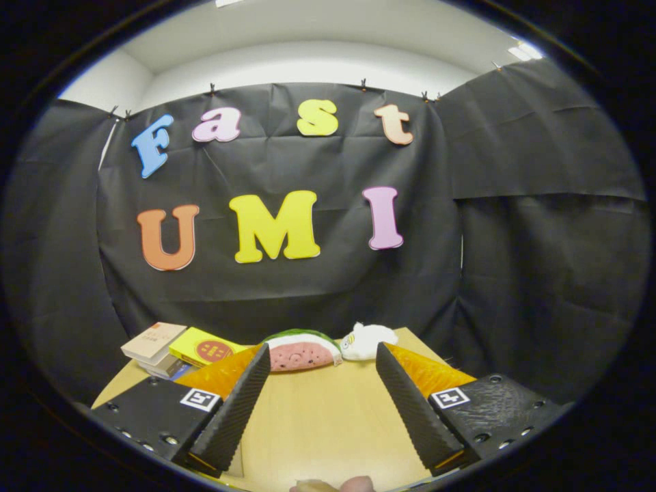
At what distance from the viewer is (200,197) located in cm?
79.3

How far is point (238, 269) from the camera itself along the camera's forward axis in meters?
0.834

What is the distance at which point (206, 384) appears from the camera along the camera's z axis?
7.6 cm

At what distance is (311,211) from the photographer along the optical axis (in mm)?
878

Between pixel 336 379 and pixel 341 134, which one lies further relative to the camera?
pixel 341 134

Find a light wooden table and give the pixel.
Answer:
(322, 417)

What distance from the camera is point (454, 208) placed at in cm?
100.8

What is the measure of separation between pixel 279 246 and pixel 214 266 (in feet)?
0.953

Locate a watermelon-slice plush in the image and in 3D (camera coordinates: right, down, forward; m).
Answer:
(301, 352), at (-0.082, 0.371, 0.590)

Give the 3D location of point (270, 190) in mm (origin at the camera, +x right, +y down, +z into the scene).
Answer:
(-229, -257, 841)

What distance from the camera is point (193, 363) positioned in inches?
19.39

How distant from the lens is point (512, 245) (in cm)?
70.8

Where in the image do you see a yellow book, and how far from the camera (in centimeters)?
(206, 348), 57.0 centimeters

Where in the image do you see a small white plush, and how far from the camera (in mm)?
[368, 341], 620 mm

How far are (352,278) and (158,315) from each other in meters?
0.932

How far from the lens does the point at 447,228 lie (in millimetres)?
998

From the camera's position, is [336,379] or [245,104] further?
[245,104]

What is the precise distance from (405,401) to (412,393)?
1.0cm

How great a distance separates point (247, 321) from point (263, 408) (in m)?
0.484

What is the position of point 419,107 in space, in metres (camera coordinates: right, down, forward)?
(0.541, -0.949, 0.965)

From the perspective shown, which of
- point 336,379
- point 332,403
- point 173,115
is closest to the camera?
point 332,403
